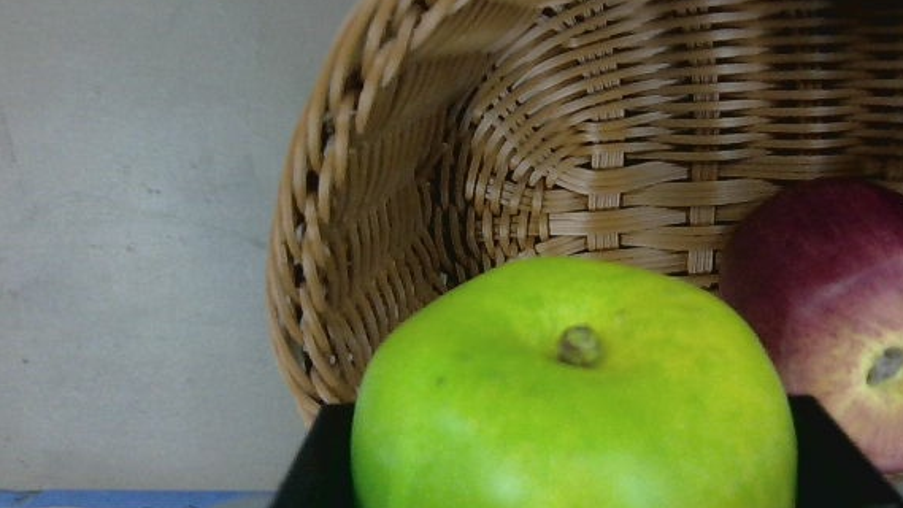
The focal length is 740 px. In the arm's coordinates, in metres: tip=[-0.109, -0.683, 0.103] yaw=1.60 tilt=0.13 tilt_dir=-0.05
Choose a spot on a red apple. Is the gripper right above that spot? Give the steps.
Red apple: pixel (878, 313)
Spot straight below the gripper: (546, 256)
Error right in the image ~ 0.082 m
Error up in the image ~ 0.009 m, ignoring height (the point only appears below the landing spot because of the viewpoint)
Image right, in the arm's axes = (cos(yaw), sin(yaw)) = (cos(1.60), sin(1.60)) = (-0.029, 1.000)
Image up, in the arm's axes = (-sin(yaw), cos(yaw)) = (-1.000, -0.029)
Move = error right * image right + error up * image up = 0.082 * (-0.029, 1.000) + 0.009 * (-1.000, -0.029) = (-0.011, 0.082) m
New position = tip + move = (-0.109, -0.683) + (-0.011, 0.082) = (-0.120, -0.601) m
Length of the move = sqrt((-0.011)**2 + 0.082**2) = 0.083 m
Lined up (within 0.02 m)? 0.083 >= 0.02, so no
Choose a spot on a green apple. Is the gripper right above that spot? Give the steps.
Green apple: pixel (581, 397)
Spot straight below the gripper: (546, 256)
Error right in the image ~ 0.002 m
Error up in the image ~ 0.027 m, ignoring height (the point only appears below the landing spot because of the viewpoint)
Image right, in the arm's axes = (cos(yaw), sin(yaw)) = (cos(1.60), sin(1.60)) = (-0.029, 1.000)
Image up, in the arm's axes = (-sin(yaw), cos(yaw)) = (-1.000, -0.029)
Move = error right * image right + error up * image up = 0.002 * (-0.029, 1.000) + 0.027 * (-1.000, -0.029) = (-0.027, 0.001) m
New position = tip + move = (-0.109, -0.683) + (-0.027, 0.001) = (-0.136, -0.682) m
Length of the move = sqrt((-0.027)**2 + 0.001**2) = 0.027 m
Lined up (within 0.02 m)? 0.027 >= 0.02, so no
